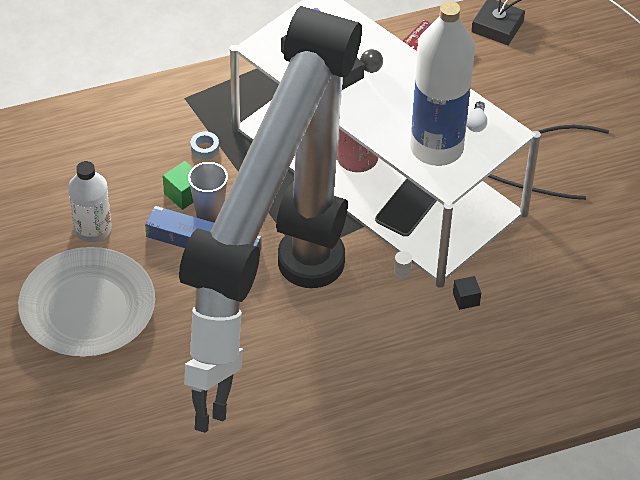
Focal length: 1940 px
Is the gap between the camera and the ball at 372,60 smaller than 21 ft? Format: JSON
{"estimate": true}
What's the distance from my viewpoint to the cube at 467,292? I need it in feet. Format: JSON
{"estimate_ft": 10.4}
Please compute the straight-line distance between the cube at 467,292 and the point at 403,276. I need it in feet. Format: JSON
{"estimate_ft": 0.4}
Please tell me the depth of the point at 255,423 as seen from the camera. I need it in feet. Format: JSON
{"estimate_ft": 10.0}
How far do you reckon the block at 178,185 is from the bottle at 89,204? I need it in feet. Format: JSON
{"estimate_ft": 0.6}
